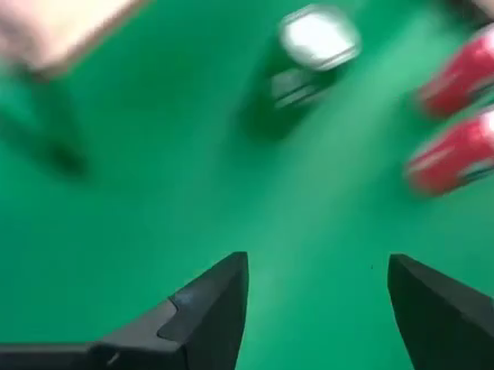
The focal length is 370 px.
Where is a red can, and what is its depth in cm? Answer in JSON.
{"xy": [493, 139], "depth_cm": 33.5}
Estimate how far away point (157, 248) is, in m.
0.32
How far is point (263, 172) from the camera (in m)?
0.38
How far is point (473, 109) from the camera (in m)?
0.51
